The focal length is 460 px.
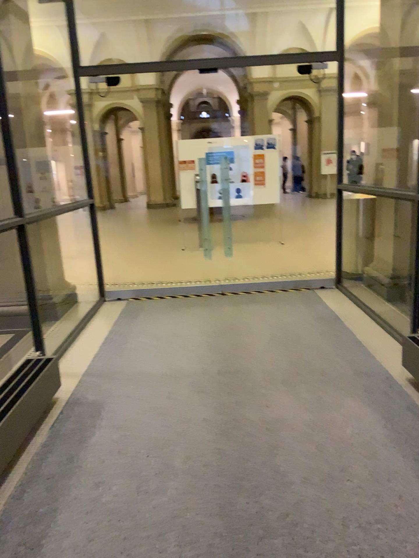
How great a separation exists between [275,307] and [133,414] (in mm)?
2193

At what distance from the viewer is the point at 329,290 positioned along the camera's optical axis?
192 inches

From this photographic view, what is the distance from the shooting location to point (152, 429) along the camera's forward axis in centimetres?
256

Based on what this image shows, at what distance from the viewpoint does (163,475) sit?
217 centimetres

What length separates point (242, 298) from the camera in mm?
4883

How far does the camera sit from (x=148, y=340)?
12.9ft

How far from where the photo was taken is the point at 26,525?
189cm

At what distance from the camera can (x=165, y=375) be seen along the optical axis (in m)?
3.26

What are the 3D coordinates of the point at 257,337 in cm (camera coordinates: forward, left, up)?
(384, -41, -54)

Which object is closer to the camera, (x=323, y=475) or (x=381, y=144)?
(x=323, y=475)

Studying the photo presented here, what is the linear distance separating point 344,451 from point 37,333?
8.26 ft

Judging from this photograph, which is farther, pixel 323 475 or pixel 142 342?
pixel 142 342

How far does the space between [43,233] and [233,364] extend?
260cm

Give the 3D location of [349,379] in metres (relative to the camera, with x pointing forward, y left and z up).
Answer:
(3.02, -0.92, -0.69)

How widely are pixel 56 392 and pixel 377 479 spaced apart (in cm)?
200

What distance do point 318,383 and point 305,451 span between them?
2.48 feet

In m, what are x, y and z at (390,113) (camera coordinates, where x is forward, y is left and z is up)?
(4.48, -1.76, 1.55)

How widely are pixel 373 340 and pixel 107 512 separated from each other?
247cm

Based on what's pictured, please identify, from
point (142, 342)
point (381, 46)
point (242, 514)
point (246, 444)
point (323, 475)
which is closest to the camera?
point (242, 514)

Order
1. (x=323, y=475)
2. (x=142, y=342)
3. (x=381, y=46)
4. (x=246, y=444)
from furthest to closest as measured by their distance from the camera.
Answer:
1. (x=381, y=46)
2. (x=142, y=342)
3. (x=246, y=444)
4. (x=323, y=475)

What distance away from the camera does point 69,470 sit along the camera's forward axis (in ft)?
7.34

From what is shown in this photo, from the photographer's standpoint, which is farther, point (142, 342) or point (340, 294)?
point (340, 294)

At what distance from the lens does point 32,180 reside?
4578 mm
